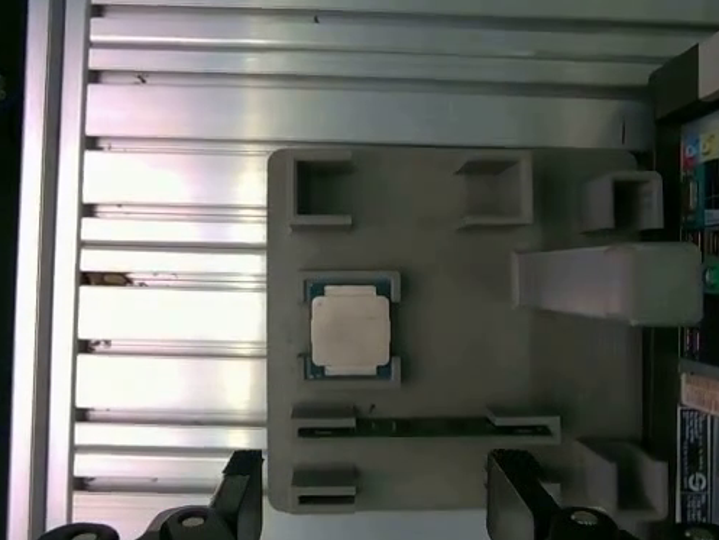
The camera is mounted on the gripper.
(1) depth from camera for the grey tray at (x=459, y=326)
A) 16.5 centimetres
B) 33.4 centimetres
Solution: B)
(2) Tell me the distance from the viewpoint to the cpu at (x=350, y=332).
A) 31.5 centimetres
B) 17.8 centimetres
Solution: A)
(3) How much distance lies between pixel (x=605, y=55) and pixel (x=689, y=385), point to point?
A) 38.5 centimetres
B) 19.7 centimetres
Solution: B)
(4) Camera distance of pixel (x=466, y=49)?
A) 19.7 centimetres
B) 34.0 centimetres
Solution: B)
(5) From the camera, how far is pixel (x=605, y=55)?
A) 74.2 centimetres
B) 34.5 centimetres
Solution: B)
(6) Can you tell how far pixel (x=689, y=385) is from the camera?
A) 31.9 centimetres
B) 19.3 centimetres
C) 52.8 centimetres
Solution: A)
